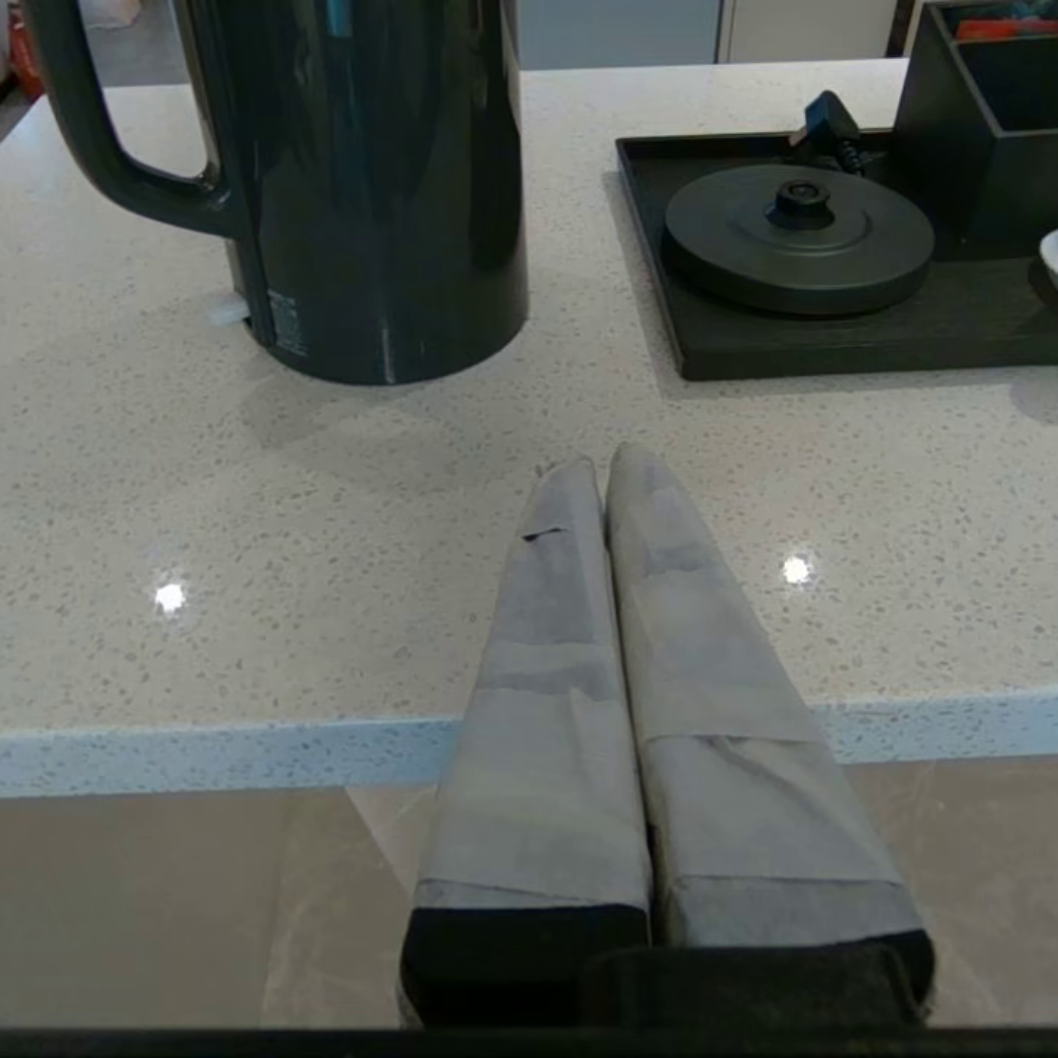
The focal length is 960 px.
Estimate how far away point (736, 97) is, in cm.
69.4
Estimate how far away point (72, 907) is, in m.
0.618
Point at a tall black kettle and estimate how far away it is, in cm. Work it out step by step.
Location: (353, 188)
Opposite edges: (102, 191), (520, 191)
Apparent span = 520 − 102 = 418 px
Real span ≈ 17.5 cm
Depth = focal length × real span ÷ apparent span = 960 × 17.5 ÷ 418 = 40.2 cm
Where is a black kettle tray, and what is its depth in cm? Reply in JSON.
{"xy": [986, 318], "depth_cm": 47.3}
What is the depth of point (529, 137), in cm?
65.3
